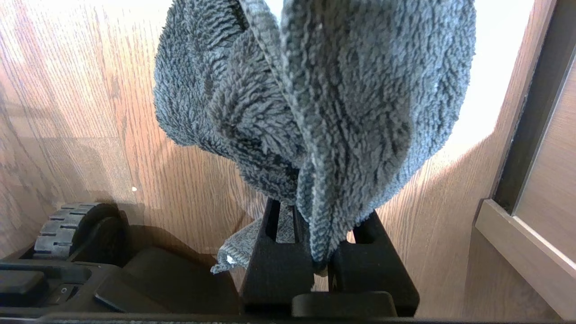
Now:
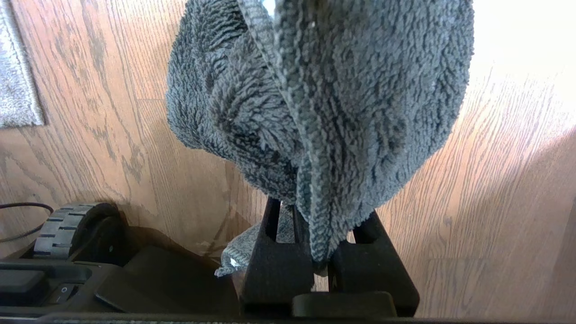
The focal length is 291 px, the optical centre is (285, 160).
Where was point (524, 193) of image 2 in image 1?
[433, 215]
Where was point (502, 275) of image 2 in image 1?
[424, 292]
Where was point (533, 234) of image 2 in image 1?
[448, 254]
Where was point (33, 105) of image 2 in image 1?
out of view
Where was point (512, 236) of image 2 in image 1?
[427, 255]
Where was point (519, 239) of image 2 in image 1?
[435, 258]
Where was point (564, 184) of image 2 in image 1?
[470, 206]
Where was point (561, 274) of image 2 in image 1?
[481, 290]
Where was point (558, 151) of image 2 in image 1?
[460, 175]
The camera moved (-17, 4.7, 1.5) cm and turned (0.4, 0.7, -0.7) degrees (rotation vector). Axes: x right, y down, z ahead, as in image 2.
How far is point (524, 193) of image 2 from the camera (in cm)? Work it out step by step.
In image 1: (433, 215)
Lens distortion: too large to triangulate
Depth by eye ~ 50.8 cm
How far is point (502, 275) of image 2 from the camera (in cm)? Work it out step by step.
In image 1: (424, 292)
Lens distortion: too large to triangulate
Depth by eye ~ 58.3 cm
